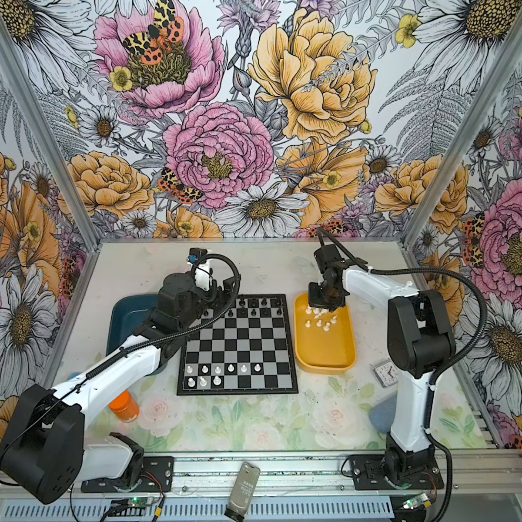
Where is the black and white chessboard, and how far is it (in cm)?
(249, 351), 93.4 cm
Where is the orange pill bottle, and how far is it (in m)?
(124, 405), 0.758 m
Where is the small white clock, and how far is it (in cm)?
(384, 373), 88.9 cm
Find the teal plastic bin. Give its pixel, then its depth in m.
(127, 312), 0.961 m
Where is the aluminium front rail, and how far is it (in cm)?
(311, 473), 77.1 cm
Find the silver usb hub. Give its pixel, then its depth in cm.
(243, 491), 69.7 cm
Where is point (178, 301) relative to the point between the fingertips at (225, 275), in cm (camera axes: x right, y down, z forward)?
-8.2, 4.5, -20.0
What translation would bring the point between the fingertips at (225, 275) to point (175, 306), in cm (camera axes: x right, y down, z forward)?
-8.6, 5.5, -20.2
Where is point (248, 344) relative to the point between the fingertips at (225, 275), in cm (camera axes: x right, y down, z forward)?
6.0, 20.0, 12.8
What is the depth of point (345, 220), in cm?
121.9
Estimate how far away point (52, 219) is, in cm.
101.5
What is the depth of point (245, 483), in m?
0.70
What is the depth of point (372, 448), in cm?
79.4
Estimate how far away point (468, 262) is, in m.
0.97
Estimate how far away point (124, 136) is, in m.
0.97
